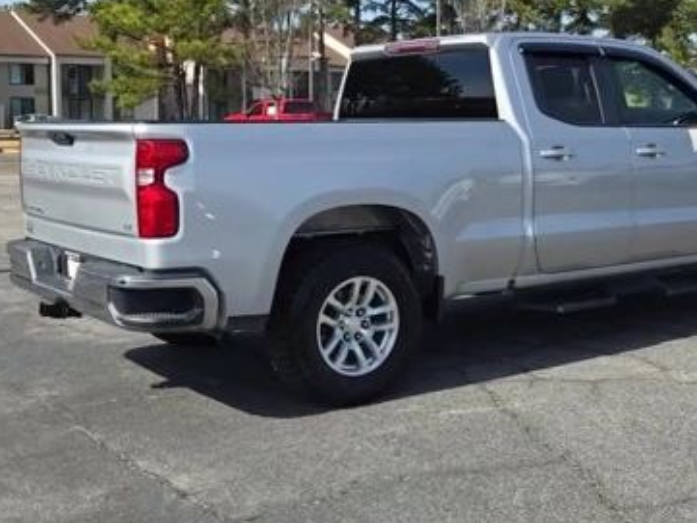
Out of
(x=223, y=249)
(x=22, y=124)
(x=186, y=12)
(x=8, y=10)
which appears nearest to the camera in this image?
(x=223, y=249)

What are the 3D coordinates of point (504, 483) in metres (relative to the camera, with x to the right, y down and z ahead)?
(0.65, 0.93, 4.49)

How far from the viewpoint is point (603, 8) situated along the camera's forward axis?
49481 millimetres

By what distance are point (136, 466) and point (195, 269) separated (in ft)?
3.08

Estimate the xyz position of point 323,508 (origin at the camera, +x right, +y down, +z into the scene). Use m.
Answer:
(-0.10, 0.97, 4.29)

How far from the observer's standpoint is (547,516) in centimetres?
413

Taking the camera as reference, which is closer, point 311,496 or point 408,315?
point 311,496

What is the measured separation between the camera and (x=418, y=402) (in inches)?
226

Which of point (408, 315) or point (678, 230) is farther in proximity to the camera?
point (678, 230)

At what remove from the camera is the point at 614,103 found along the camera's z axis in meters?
6.85

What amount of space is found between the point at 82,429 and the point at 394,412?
1.56 m

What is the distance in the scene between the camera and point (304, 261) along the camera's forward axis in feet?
18.2

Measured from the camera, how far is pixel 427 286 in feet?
19.8

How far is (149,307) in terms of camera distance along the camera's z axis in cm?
510

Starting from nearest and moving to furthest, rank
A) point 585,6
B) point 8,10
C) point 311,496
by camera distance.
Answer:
1. point 311,496
2. point 585,6
3. point 8,10

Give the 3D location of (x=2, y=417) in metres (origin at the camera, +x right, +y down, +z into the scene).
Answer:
(-1.78, 0.80, 5.73)

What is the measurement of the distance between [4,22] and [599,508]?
6838 cm

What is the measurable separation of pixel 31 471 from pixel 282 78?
4078 cm

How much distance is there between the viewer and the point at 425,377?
626 cm

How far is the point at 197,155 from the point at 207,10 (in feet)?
121

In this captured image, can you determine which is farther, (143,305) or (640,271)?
(640,271)

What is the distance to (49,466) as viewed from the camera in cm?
492

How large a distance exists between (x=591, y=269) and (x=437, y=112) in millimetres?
1418
